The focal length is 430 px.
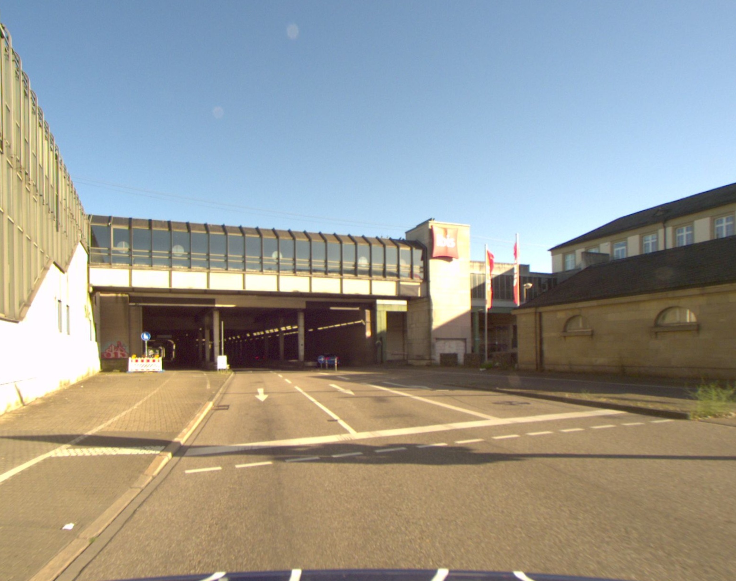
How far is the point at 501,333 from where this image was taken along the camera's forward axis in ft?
181

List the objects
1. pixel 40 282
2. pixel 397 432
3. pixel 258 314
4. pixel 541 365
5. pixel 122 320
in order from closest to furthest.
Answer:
pixel 397 432
pixel 40 282
pixel 541 365
pixel 122 320
pixel 258 314

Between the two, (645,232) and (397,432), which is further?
(645,232)

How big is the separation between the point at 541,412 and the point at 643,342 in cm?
1305

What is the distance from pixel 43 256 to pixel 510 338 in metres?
49.2

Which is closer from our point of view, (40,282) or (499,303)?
(40,282)

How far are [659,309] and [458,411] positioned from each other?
14.0 metres

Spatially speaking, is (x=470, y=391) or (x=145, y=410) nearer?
(x=145, y=410)

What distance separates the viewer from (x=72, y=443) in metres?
6.79

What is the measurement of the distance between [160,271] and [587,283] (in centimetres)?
2438

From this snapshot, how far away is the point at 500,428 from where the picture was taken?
28.4 ft

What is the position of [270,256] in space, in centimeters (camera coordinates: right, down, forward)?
(-738, -255, 3215)

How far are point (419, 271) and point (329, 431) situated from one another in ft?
90.9

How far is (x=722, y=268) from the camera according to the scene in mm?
19642

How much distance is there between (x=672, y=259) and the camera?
73.3 feet

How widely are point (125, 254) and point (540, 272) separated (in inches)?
1669

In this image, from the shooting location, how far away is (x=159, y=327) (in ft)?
165

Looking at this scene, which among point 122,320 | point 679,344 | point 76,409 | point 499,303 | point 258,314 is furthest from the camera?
point 258,314

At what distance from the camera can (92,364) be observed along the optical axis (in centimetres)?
2453

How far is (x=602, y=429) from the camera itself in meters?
8.53

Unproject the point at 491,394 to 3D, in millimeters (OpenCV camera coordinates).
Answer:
(3915, 3444, 14654)

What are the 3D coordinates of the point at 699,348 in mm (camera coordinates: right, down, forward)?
(12704, 2444, 19214)

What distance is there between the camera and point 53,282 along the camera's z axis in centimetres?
1392
